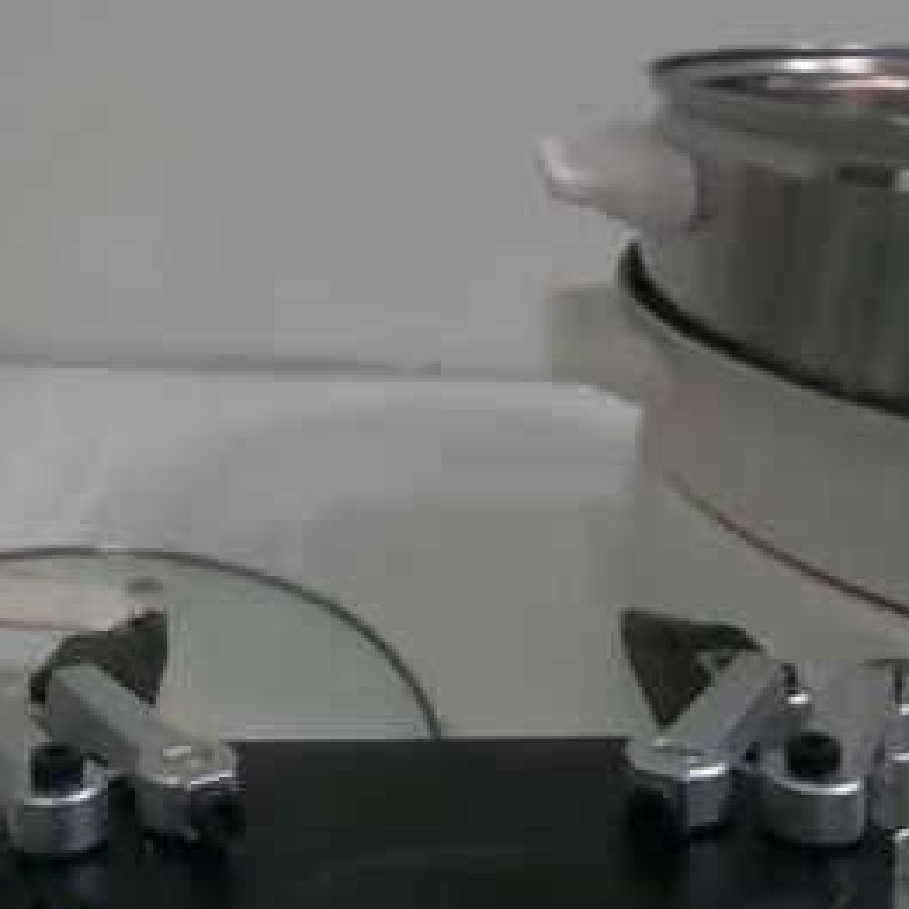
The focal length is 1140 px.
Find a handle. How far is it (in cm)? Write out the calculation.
Position in the image: (619, 175)
Edge pixels: (542, 176), (695, 176)
Size in the image = 695 - 542 = 153 px
Real size ≈ 4.6 cm
Distance = focal length * real size / size in the image = 1140 * 4.6 / 153 = 34.3 cm
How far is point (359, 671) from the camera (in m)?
0.431
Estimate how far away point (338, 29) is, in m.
0.655
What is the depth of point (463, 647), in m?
0.452
